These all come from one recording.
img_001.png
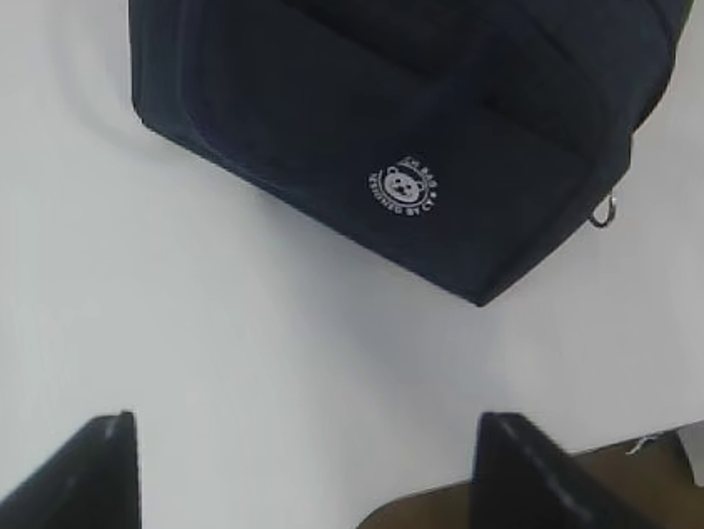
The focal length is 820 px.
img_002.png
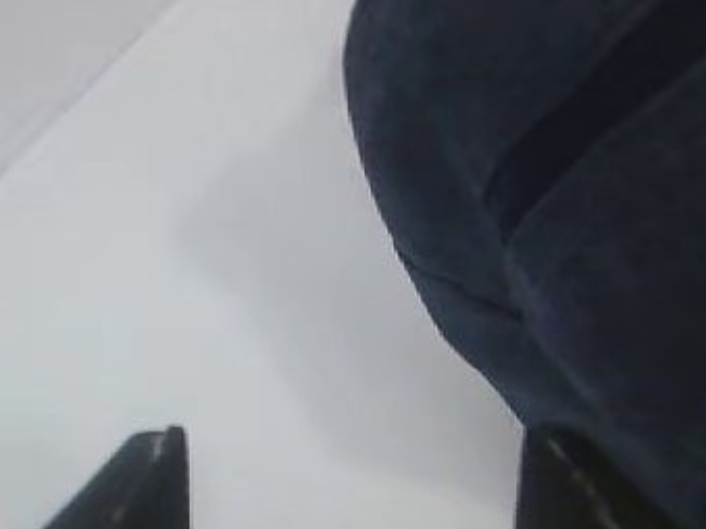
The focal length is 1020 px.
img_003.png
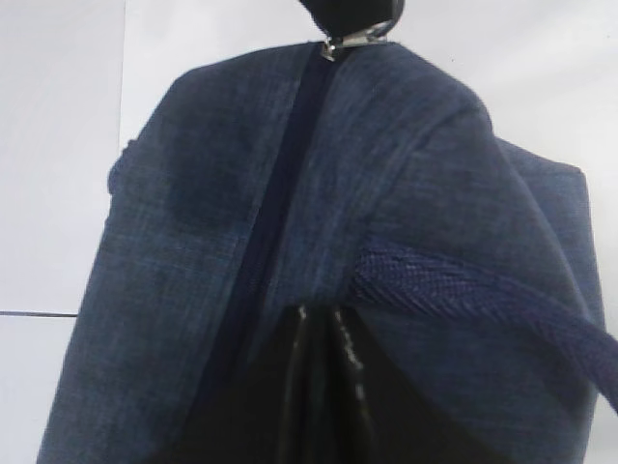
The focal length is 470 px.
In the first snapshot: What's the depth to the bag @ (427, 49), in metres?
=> 0.330 m
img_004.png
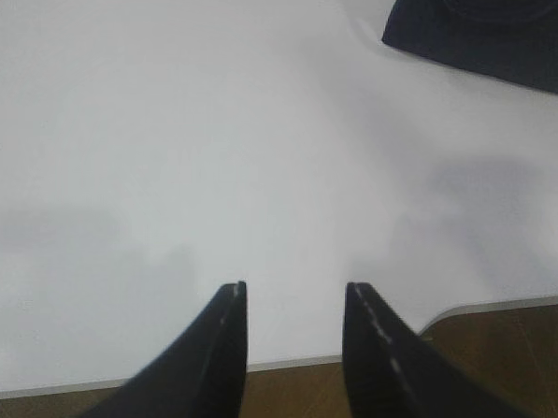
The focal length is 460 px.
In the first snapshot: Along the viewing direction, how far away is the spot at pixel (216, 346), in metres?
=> 0.412 m
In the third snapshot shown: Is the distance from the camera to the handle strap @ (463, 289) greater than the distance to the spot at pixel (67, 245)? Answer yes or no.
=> no
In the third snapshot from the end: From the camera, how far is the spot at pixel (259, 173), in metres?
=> 0.453 m
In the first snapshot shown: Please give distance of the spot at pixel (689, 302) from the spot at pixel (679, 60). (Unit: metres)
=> 0.152 m
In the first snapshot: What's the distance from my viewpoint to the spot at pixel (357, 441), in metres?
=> 0.404 m
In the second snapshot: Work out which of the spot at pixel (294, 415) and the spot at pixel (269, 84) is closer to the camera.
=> the spot at pixel (294, 415)
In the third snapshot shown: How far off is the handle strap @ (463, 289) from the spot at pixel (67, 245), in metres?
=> 0.378 m
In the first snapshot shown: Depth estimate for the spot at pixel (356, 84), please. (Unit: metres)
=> 0.357 m
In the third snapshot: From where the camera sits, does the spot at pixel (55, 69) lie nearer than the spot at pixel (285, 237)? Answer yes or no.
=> no
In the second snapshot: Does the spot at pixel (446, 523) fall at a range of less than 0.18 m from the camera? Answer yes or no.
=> no
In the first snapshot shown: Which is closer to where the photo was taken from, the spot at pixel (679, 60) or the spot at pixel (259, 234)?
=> the spot at pixel (259, 234)
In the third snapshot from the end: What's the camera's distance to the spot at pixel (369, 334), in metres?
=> 0.392 m
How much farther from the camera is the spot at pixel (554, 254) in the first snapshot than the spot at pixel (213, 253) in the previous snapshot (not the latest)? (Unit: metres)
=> 0.329 m
